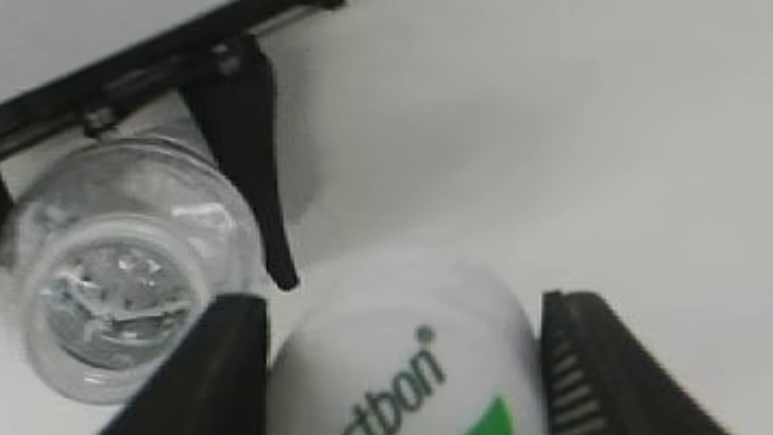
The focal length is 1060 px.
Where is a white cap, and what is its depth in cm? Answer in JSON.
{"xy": [405, 390], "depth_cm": 10.4}
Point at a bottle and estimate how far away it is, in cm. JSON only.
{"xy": [133, 232], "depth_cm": 17.9}
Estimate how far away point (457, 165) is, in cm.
36.0
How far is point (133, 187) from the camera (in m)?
0.226
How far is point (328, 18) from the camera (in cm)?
35.2
